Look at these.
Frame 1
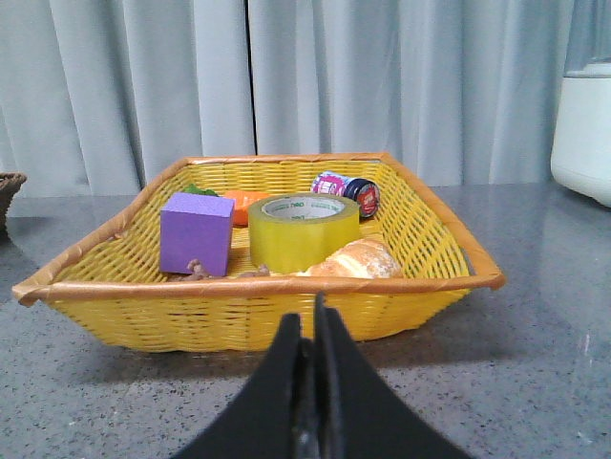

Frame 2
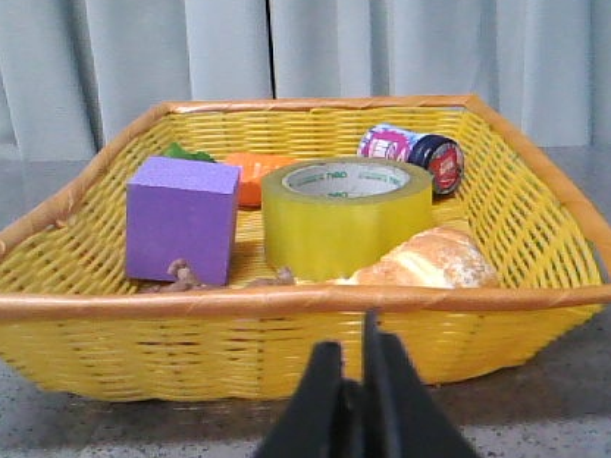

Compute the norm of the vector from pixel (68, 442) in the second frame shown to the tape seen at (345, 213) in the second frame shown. The distance is about 18.4 centimetres.
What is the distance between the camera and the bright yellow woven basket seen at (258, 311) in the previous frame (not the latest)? The bright yellow woven basket seen at (258, 311) in the previous frame (not the latest) sits about 28.0 centimetres away.
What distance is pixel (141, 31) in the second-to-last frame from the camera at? It's roughly 71.0 centimetres from the lens.
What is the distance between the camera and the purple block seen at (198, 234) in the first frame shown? That's 41.8 centimetres.
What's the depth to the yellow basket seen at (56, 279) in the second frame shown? The camera is 37.9 centimetres from the yellow basket seen at (56, 279) in the second frame shown.
